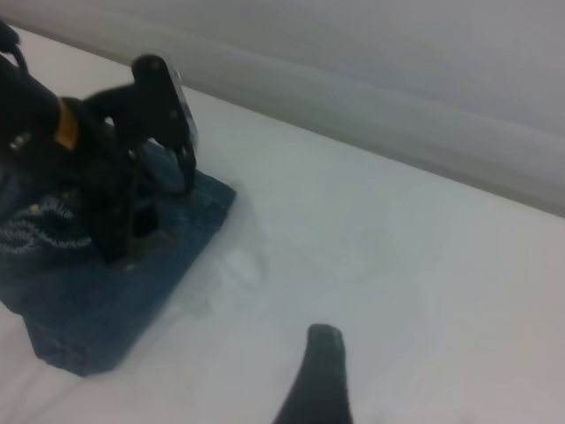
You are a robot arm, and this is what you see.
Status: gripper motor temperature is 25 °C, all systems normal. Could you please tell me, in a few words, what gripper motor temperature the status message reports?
25 °C
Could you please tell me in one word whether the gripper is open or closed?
Open
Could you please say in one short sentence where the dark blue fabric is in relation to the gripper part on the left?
The dark blue fabric is under the gripper part on the left.
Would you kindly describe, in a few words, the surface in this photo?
A plain white surface
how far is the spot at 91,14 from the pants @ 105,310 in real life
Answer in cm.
44.2 cm
